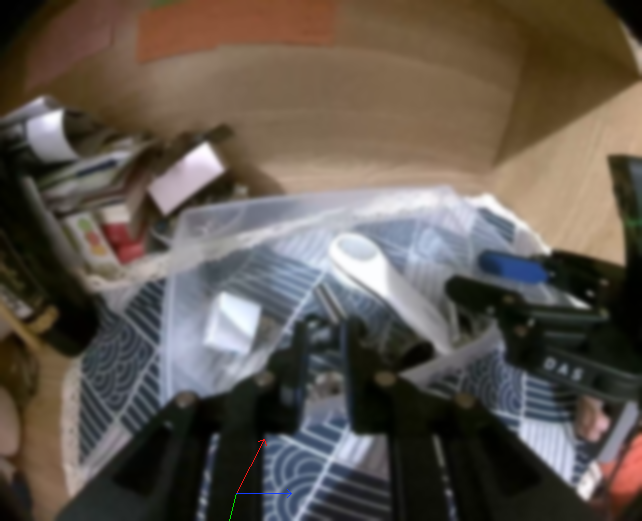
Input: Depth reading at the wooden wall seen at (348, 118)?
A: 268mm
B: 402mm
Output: A
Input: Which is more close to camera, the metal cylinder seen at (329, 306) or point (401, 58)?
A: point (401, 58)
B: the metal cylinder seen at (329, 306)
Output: B
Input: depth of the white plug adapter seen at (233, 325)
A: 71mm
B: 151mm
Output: B
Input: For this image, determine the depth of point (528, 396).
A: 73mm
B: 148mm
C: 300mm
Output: B
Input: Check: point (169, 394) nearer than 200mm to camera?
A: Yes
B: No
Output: A
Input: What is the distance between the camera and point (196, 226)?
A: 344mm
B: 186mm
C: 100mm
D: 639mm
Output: B
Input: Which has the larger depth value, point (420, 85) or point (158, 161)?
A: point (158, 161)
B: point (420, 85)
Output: B
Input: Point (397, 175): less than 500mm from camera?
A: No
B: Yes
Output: B
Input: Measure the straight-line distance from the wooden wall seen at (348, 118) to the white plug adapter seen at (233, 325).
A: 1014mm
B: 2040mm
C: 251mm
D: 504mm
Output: C
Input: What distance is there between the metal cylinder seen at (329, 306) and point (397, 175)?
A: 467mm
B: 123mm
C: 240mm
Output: C
